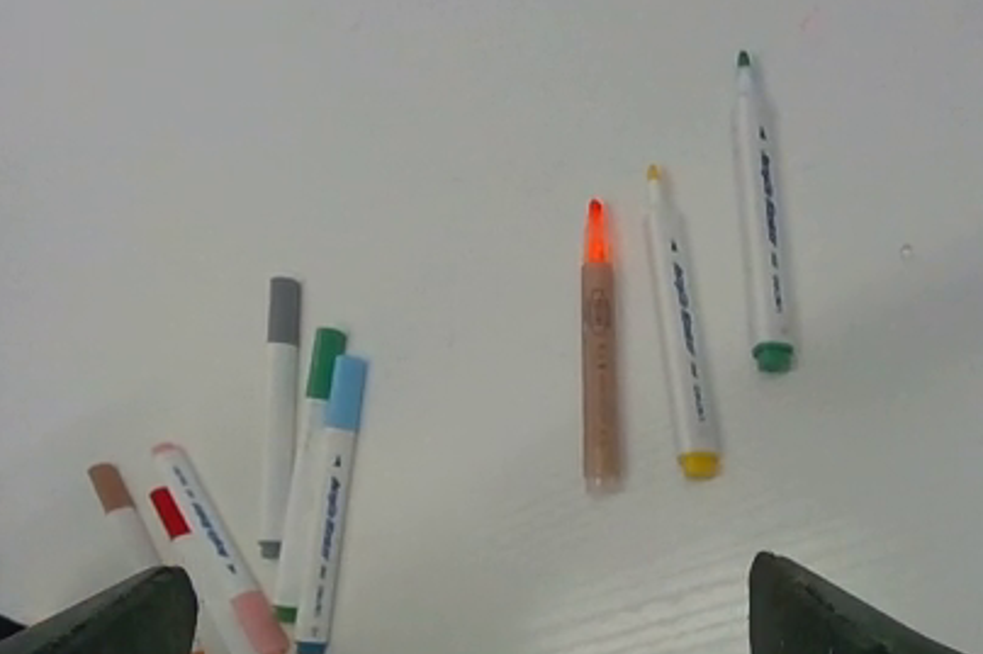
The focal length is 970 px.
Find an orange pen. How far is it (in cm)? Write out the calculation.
Pixel: (602, 397)
Endpoints: (600, 203), (600, 492)
Span in pixels = 492 - 203 = 289 px
True span: about 10.4 cm
Depth = focal length * true span / span in pixels = 970 * 10.4 / 289 = 34.9 cm
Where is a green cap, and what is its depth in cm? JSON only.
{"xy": [327, 341], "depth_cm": 40.0}
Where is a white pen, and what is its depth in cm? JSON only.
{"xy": [765, 244], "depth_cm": 30.7}
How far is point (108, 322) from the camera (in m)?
0.493
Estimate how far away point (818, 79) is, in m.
0.312
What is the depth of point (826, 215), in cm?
30.4
